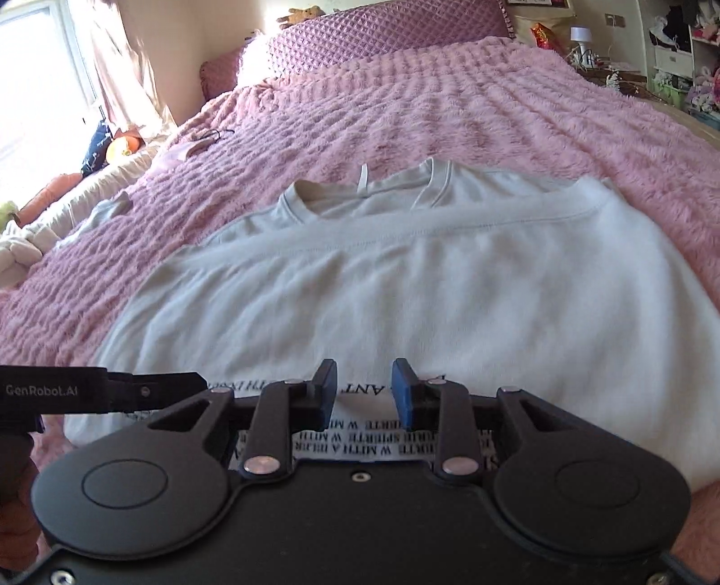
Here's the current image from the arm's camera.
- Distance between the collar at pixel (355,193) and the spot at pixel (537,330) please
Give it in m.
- 0.260 m
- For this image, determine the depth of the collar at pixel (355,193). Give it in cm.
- 36.6 cm
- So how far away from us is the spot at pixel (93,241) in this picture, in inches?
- 24.1 in
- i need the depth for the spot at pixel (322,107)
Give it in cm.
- 106.5 cm
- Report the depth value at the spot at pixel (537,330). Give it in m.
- 0.167 m
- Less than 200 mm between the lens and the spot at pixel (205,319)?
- No
